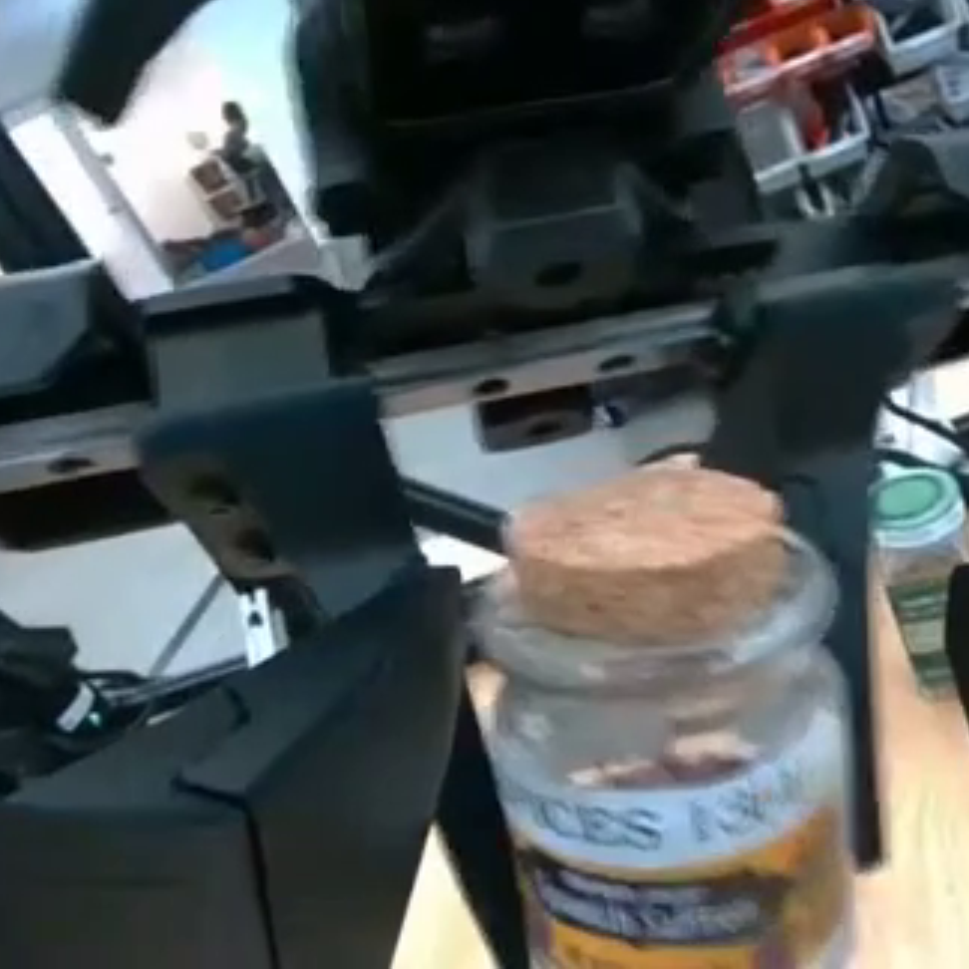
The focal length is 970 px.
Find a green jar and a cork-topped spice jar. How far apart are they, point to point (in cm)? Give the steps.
Green jar: at (919, 509), depth ≈ 42.4 cm
Cork-topped spice jar: at (653, 614), depth ≈ 9.4 cm
Gap across the image ≈ 13.3 cm
Depth gap = 42.4 - 9.4 = 33.0 cm
Distance = √(gap across the image² + depth gap²) = √(13.3² + 33.0²) = 35.6 cm
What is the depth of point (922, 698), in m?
0.470
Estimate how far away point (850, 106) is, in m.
2.043
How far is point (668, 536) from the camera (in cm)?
10.0
